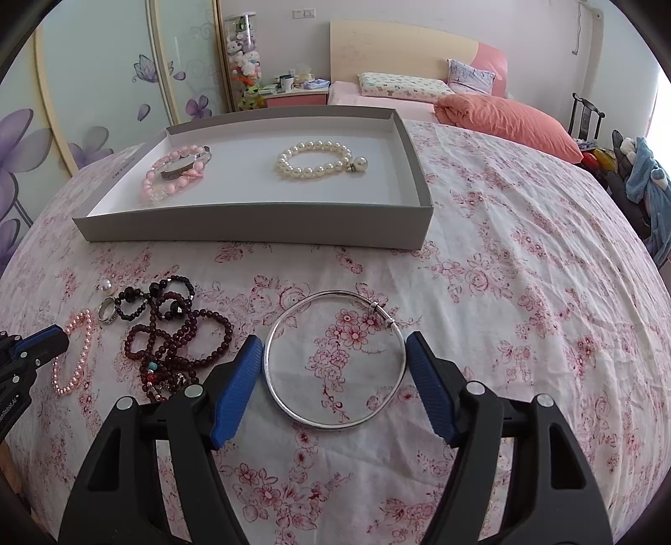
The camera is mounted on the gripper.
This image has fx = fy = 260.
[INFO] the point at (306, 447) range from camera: 9.3 centimeters.
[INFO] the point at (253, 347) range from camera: 10.7 centimeters.
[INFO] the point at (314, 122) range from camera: 27.8 centimeters.
